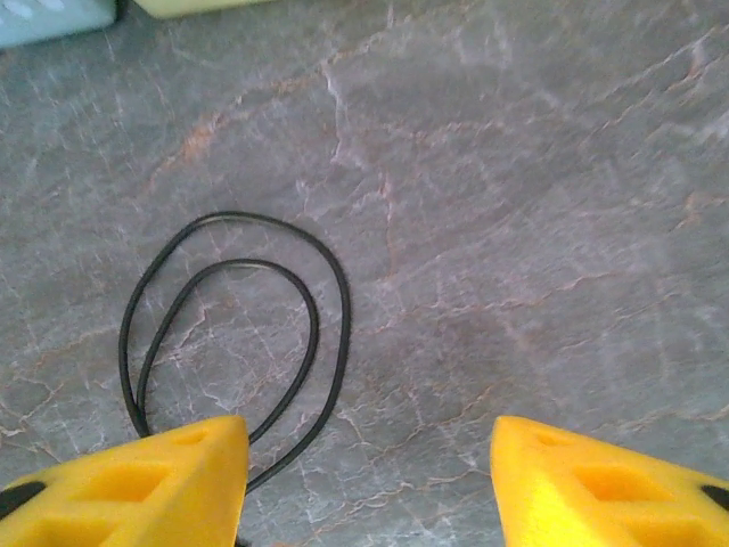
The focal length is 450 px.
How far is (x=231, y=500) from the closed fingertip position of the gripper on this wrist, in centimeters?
2.9

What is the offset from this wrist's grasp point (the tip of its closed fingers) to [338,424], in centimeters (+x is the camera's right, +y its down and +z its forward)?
(-1.2, 2.3, 7.4)

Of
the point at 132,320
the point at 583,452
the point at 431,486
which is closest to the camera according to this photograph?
the point at 583,452

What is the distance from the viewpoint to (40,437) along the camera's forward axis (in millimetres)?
186

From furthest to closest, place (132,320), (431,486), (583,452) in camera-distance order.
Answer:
(132,320) → (431,486) → (583,452)

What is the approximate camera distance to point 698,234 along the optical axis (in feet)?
0.507

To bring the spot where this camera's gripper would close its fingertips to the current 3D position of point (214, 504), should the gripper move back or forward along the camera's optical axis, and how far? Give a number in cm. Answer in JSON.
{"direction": "back", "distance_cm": 1.9}

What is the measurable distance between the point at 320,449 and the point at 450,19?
176mm

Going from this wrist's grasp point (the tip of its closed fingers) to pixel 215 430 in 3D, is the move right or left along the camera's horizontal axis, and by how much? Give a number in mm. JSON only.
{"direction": "left", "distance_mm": 29}

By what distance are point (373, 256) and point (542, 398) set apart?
8.0 cm

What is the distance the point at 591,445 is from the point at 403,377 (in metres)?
0.093

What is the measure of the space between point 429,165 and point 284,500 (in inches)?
5.48

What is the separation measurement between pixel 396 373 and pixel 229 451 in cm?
9.2

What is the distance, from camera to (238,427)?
0.086 m

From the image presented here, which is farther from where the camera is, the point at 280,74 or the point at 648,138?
the point at 280,74

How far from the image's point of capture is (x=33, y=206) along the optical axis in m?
0.199

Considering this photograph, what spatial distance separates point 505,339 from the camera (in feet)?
0.528

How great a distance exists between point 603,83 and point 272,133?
0.130 m

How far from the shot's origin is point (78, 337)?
0.188 metres

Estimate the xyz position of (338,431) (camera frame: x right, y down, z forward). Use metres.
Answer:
(-0.011, 0.061, 0.167)

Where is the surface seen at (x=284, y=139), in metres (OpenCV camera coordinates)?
(-0.035, -0.054, 0.183)

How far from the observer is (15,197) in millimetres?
201

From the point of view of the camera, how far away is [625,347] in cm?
15.4

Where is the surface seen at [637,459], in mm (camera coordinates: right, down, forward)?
(43, 30, 71)

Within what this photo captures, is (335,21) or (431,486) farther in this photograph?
(335,21)

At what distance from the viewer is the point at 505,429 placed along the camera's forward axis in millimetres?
85
